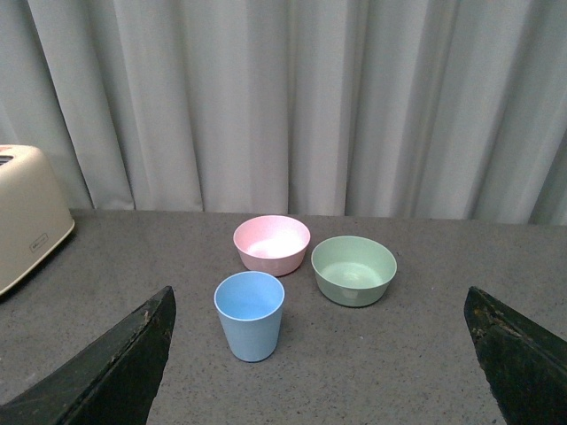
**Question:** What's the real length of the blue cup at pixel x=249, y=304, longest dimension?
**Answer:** Maybe 103 mm.

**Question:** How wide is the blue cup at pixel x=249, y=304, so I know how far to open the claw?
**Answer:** Roughly 66 mm.

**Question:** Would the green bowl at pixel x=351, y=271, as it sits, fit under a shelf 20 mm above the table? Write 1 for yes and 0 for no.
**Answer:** 0

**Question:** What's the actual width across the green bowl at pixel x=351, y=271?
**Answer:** Approximately 115 mm.

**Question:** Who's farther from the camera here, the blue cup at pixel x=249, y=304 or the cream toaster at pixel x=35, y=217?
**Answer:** The cream toaster is the farther one.

